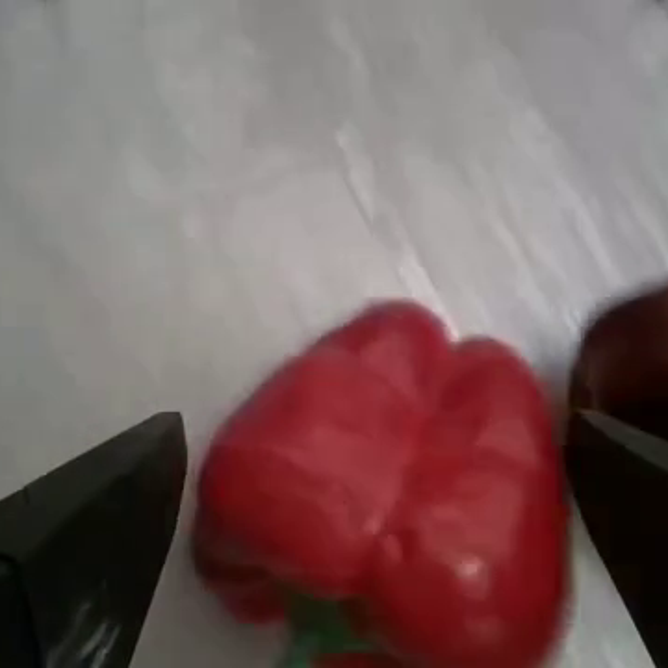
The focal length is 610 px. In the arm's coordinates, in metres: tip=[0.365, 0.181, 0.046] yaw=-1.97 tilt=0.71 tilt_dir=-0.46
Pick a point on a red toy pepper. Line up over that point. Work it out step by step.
Red toy pepper: at (381, 492)
Going straight down, the gripper lands at: (376, 440)
Offset right in the image ≈ 0.000 m
Offset up in the image ≈ -0.010 m
Image right, in the arm's axes = (cos(yaw), sin(yaw)) = (cos(-1.97), sin(-1.97)) = (-0.389, -0.921)
Image up, in the arm's axes = (-sin(yaw), cos(yaw)) = (0.921, -0.389)
Move = offset right × image right + offset up × image up = 0.000 × (-0.389, -0.921) + (-0.010) × (0.921, -0.389) = (-0.009, 0.004) m
New position = tip + move = (0.365, 0.181) + (-0.009, 0.004) = (0.356, 0.185) m
Distance to move = √((-0.009)² + 0.004²) = 0.010 m
Lined up to begin with (within 0.02 m)? 0.010 < 0.02, so yes
